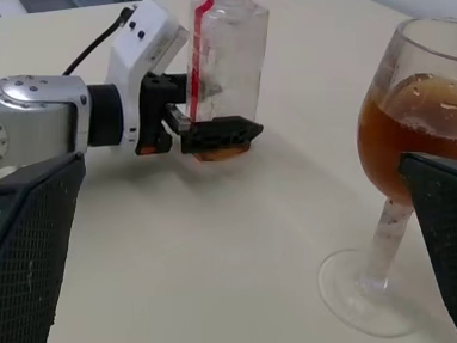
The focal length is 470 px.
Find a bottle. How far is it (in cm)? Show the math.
Location: (229, 35)
Edge pixels: (191, 41), (265, 48)
Size in the image = √((265 - 191)² + (48 - 41)²) = 74 px
Actual size ≈ 6.0 cm
Depth = focal length × actual size / size in the image = 470 × 6.0 / 74 = 38.1 cm
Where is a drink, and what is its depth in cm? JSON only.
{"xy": [433, 115], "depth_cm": 21.3}
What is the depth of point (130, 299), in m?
0.286
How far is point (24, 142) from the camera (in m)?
0.316
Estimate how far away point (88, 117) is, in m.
0.333
